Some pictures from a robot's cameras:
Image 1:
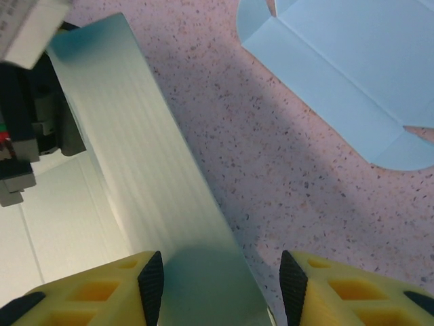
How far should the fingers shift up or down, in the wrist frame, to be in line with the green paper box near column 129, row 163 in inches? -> Up by 1.0 in.
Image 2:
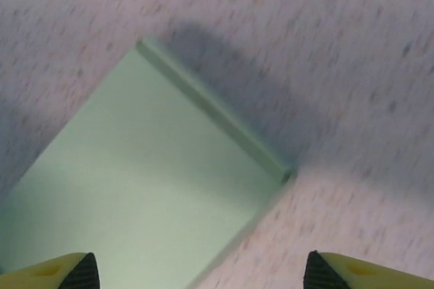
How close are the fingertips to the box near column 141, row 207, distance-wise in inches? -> 3.4 in.
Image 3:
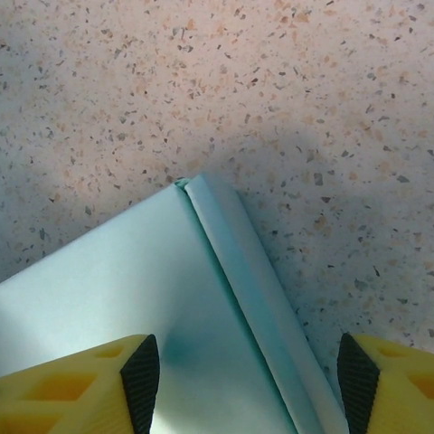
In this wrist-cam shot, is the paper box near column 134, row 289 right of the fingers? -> No.
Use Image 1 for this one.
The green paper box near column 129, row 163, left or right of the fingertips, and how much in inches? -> Left by 1.5 in.
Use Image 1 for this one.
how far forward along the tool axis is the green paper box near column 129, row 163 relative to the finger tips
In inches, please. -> 1.2 in.
